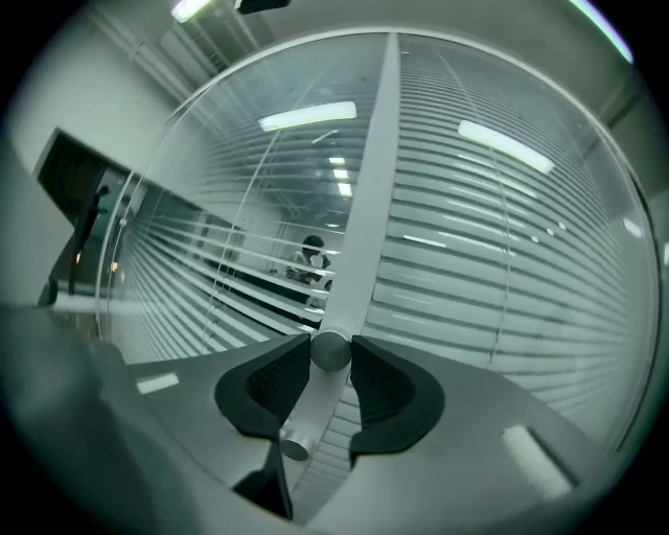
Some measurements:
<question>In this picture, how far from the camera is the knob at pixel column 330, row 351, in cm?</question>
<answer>Approximately 11.5 cm.</answer>
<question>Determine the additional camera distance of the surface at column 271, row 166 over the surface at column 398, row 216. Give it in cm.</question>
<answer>Around 5.9 cm, I think.</answer>
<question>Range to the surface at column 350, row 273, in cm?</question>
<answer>About 12.3 cm from the camera.</answer>
